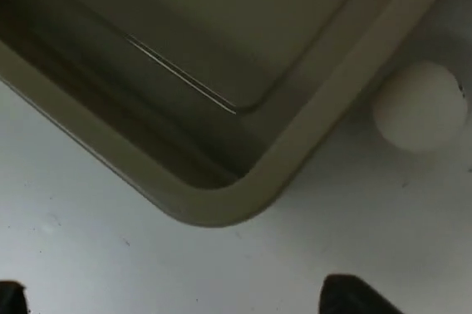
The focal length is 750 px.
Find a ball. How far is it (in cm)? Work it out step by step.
Location: (420, 105)
Endpoints: (384, 139), (456, 78)
Span in pixels = √((456 - 384)² + (139 - 78)²) = 94 px
Real span ≈ 4.1 cm
Distance from the camera = focal length × real span / span in pixels = 750 × 4.1 / 94 = 32.7 cm
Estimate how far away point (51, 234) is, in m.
0.41
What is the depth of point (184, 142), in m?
0.40
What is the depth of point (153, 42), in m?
0.43
